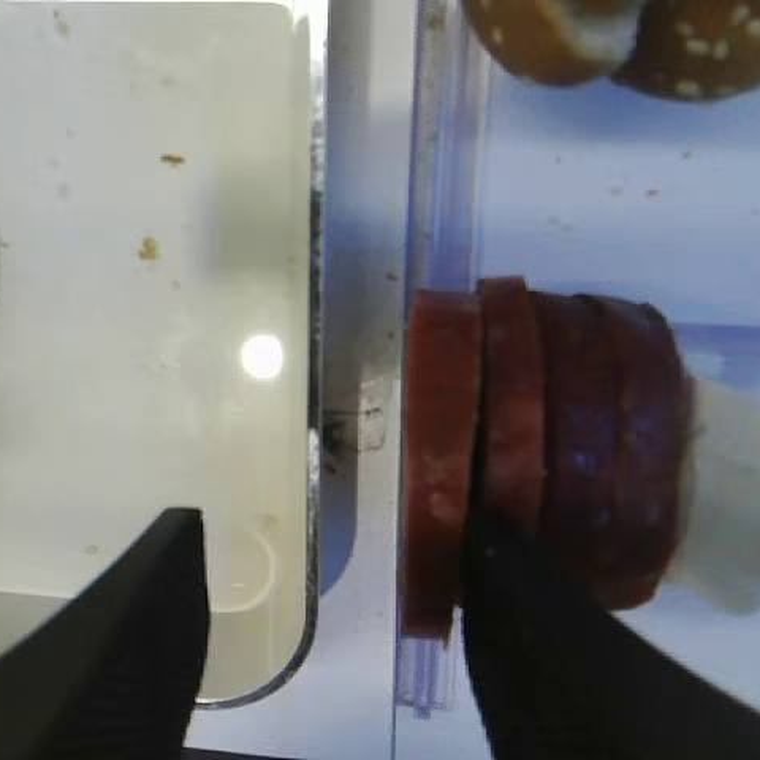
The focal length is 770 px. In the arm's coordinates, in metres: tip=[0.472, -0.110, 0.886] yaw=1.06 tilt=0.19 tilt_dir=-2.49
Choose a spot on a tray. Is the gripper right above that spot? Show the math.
Tray: at (130, 146)
Where the gripper would land: (382, 375)
Error right in the image ≈ -0.059 m
Error up in the image ≈ 0.053 m
Image right, in the arm's axes = (cos(yaw), sin(yaw)) = (cos(1.06), sin(1.06)) = (0.489, 0.872)
Image up, in the arm's axes = (-sin(yaw), cos(yaw)) = (-0.872, 0.489)
Move = error right * image right + error up * image up = -0.059 * (0.489, 0.872) + 0.053 * (-0.872, 0.489) = (-0.075, -0.026) m
Target = tip + move = (0.472, -0.110) + (-0.075, -0.026) = (0.397, -0.136) m
Distance to move = sqrt((-0.075)^2 + (-0.026)^2) = 0.079 m
Lined up (within 0.02 m)? 0.079 >= 0.02, so no
